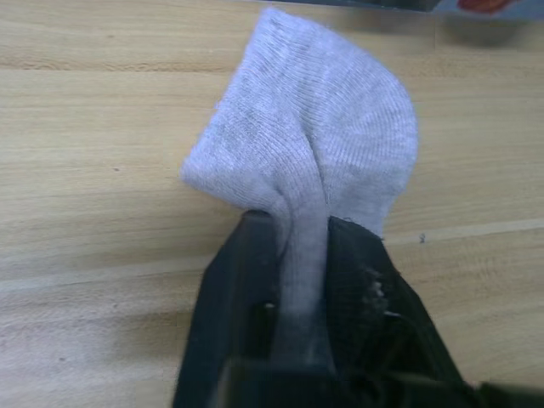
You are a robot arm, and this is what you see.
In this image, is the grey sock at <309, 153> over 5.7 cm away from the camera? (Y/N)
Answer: Y
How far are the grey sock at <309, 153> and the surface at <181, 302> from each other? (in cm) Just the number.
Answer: 6.1
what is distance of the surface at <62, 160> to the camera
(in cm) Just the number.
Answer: 11.5
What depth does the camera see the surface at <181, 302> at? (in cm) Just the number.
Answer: 10.6
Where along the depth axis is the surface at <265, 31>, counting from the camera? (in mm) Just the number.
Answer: 113
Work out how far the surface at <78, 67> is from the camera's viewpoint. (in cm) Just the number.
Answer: 12.5
